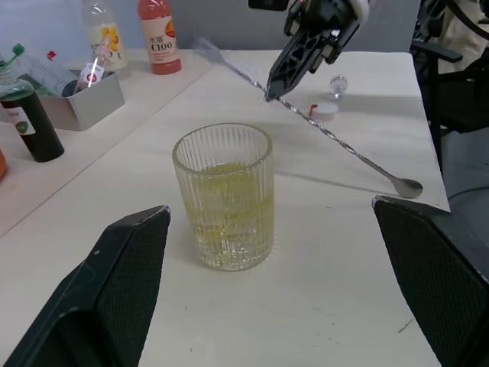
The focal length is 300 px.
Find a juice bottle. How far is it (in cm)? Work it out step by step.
Location: (155, 14)
Opposite edges: (145, 38), (174, 32)
Size in the image = sqrt((174 - 145)^2 + (38 - 32)^2) = 30 px
Real size ≈ 5.8 cm
Distance = focal length * real size / size in the image = 300 * 5.8 / 30 = 58.0 cm
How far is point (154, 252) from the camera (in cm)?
8.6
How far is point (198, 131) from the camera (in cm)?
22.6
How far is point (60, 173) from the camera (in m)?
0.36
